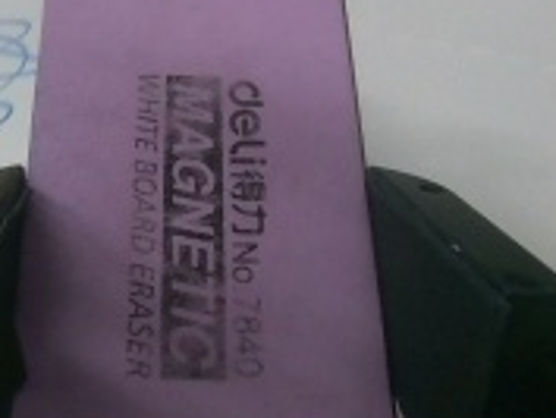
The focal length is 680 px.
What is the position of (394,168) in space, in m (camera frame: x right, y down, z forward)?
(0.031, -0.012, 0.204)

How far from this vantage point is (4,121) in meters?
0.22

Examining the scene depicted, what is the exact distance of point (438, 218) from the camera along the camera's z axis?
8.5 cm

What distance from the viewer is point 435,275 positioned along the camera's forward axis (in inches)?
3.22

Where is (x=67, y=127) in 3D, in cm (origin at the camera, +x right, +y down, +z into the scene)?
(-2.9, -1.1, 9.1)

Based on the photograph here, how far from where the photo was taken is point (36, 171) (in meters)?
0.09

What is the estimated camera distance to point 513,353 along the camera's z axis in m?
0.07

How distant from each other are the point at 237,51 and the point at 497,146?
12.5 cm

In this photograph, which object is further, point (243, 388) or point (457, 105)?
point (457, 105)

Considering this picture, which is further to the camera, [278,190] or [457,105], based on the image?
[457,105]

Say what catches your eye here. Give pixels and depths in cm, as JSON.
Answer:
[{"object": "purple magnetic whiteboard eraser", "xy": [199, 281], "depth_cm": 8.6}]

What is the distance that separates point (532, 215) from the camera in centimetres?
19.5

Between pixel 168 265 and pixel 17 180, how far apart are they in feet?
0.08

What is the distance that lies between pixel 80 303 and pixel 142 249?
1.1 cm

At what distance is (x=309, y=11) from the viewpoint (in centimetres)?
10.2

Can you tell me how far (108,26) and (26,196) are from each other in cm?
2.8

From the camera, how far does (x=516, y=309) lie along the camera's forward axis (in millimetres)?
72
